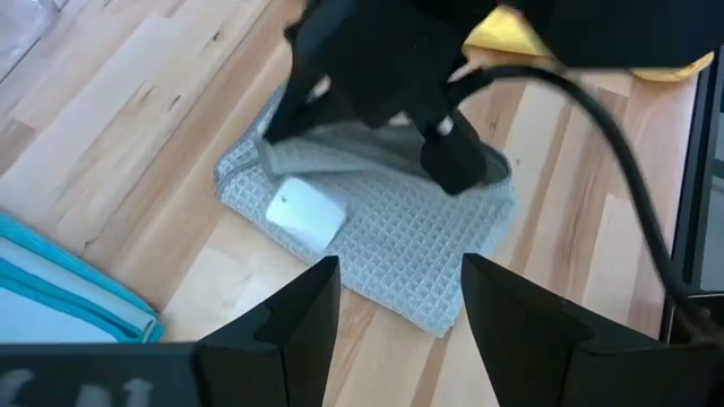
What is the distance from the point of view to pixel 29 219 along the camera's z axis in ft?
0.895

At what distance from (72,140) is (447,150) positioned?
303 mm

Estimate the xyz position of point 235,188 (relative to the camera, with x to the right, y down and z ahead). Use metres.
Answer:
(-0.091, -0.013, 0.257)

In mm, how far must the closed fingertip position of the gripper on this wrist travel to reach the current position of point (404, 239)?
154

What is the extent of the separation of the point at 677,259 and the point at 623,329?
0.281 metres

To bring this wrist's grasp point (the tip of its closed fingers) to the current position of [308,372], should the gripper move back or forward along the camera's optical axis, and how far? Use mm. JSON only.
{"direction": "back", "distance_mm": 38}

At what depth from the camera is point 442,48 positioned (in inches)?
5.35

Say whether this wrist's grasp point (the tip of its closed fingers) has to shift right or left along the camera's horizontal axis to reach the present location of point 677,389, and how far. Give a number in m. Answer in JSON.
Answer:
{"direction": "right", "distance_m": 0.024}

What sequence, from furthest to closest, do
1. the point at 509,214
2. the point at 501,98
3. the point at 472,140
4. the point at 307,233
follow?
the point at 501,98
the point at 509,214
the point at 307,233
the point at 472,140

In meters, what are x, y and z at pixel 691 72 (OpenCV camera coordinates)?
(0.285, -0.117, 0.317)

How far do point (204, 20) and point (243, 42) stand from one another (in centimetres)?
4.9

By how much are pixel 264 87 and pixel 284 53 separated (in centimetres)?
4.1

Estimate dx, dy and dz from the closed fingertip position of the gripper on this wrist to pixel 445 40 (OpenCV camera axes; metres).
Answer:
(0.020, -0.082, 0.027)

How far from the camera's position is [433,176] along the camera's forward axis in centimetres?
20.6

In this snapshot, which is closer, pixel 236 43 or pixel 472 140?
pixel 472 140

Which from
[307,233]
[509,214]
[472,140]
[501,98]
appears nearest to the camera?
[472,140]

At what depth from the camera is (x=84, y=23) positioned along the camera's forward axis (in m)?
0.343

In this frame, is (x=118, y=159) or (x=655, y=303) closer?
(x=655, y=303)

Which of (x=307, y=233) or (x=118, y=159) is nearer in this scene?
(x=307, y=233)

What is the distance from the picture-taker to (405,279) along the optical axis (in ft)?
0.825

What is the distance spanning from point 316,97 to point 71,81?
0.840 feet

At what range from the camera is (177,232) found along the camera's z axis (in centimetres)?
27.1

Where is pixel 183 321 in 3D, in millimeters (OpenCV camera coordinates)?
(-124, 78, 249)

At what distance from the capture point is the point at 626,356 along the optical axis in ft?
0.154

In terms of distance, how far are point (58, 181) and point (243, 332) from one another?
0.316m

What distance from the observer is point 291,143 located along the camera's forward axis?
0.245 metres

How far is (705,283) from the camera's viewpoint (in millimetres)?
264
